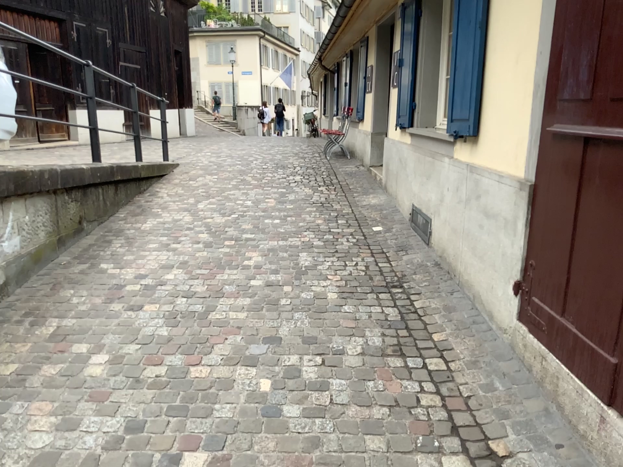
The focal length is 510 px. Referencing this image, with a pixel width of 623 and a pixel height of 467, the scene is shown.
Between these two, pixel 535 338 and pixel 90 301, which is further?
pixel 90 301

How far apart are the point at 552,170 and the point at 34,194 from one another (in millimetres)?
3517

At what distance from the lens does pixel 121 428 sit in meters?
2.15

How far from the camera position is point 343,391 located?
242cm

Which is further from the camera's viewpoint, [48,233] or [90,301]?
[48,233]

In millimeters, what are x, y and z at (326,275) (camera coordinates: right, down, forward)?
(150, 312, 3875)

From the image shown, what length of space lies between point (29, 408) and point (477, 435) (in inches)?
76.5

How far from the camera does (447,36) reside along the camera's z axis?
3406 millimetres

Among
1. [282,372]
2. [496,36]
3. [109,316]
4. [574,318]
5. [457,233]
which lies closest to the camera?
[574,318]

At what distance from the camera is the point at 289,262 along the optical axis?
412 cm

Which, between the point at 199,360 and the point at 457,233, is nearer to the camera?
the point at 199,360

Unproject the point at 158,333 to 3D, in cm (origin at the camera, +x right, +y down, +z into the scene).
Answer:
(-85, 57, 294)

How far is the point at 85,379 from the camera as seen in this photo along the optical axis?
2.48 metres

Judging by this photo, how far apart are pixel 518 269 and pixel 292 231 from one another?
2777 millimetres

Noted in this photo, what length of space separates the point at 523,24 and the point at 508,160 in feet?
2.12

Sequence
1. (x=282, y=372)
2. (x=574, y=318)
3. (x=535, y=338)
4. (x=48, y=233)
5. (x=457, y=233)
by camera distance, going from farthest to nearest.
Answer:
1. (x=48, y=233)
2. (x=457, y=233)
3. (x=282, y=372)
4. (x=535, y=338)
5. (x=574, y=318)

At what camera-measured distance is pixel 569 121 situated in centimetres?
204

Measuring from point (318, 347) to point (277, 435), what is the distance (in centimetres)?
76

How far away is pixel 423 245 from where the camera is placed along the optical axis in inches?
171

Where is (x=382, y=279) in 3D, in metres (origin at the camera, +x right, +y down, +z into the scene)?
(0.56, 0.34, 3.77)

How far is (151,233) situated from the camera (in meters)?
4.78

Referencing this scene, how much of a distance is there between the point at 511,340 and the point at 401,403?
0.69m

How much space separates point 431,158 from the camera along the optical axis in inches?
155
